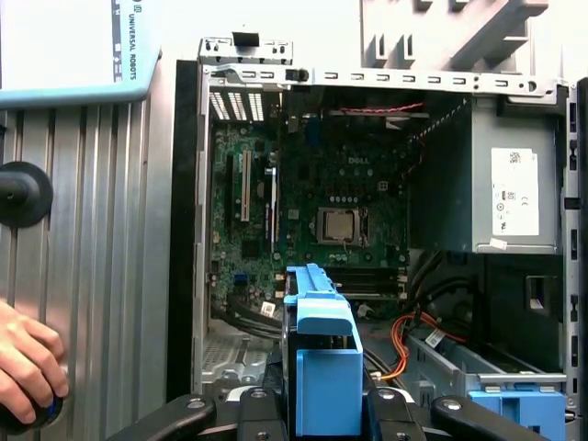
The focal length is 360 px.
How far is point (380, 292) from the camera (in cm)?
43.9
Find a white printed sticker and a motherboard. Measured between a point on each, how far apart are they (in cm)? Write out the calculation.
White printed sticker: pixel (515, 167), depth ≈ 32.1 cm
Motherboard: pixel (309, 195), depth ≈ 45.1 cm
Difference in the image plane ≈ 18.0 cm
Depth difference = 45.1 - 32.1 = 13.0 cm
Straight-line distance = √(difference in the image plane² + depth difference²) = √(18.0² + 13.0²) = 22.2 cm
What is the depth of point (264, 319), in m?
0.38
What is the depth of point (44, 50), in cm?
43.3
